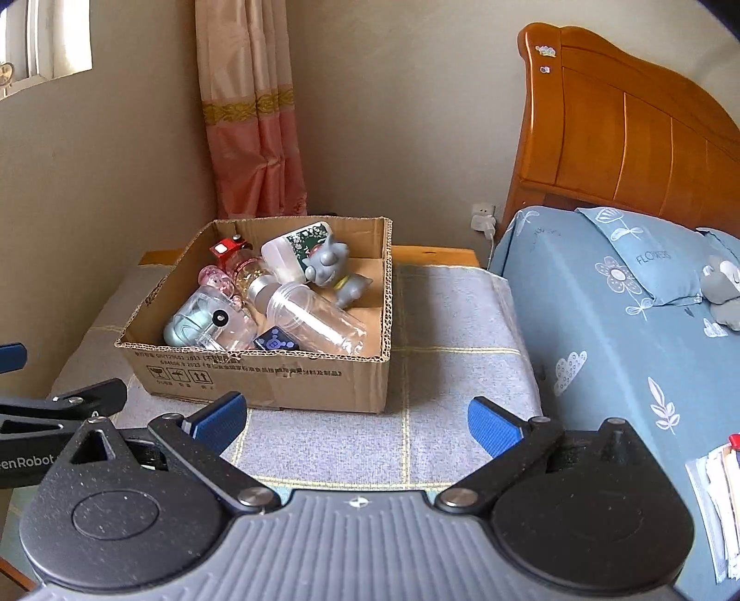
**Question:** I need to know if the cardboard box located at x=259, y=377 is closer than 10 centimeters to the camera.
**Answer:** No

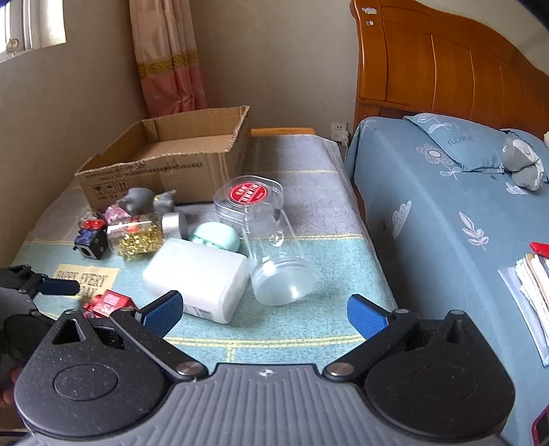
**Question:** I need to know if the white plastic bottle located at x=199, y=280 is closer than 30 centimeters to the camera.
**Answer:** Yes

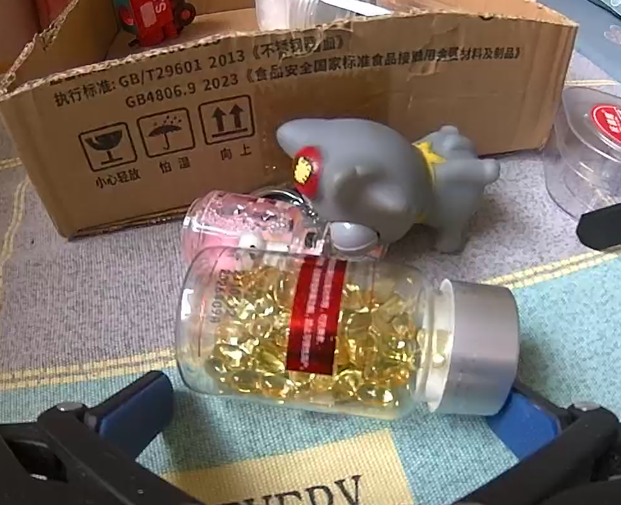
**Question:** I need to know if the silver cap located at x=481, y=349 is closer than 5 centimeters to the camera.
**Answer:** No

